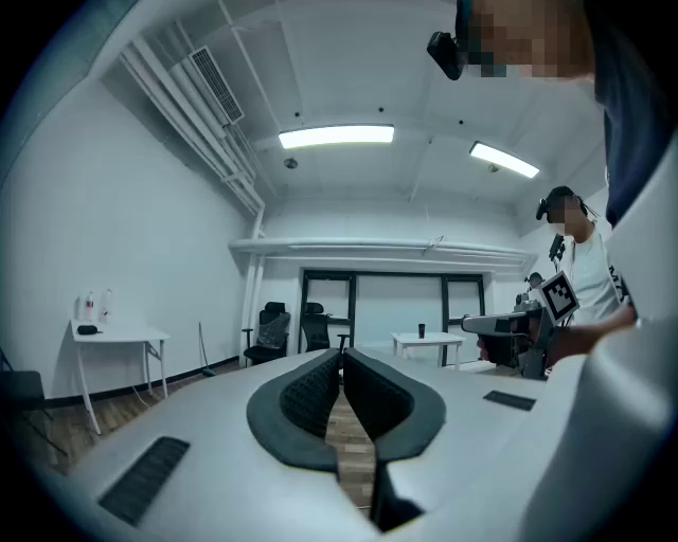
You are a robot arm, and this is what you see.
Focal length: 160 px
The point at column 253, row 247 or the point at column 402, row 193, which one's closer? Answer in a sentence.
Looking at the point at column 402, row 193 and the point at column 253, row 247, what sits nearer the lens is the point at column 253, row 247.
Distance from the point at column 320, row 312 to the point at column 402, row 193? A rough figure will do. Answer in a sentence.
distance from the point at column 402, row 193 to the point at column 320, row 312 is roughly 2.8 metres
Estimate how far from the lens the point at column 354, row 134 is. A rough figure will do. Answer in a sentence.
Seen from the camera, the point at column 354, row 134 lies at a depth of 1.4 metres.
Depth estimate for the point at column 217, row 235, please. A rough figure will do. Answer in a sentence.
From the viewpoint of this photo, the point at column 217, row 235 is 2.2 metres away.
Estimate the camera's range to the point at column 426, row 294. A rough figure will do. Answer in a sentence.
The point at column 426, row 294 is at a depth of 2.9 metres.
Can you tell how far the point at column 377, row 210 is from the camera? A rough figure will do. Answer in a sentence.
Looking through the camera, the point at column 377, row 210 is about 2.9 metres away.
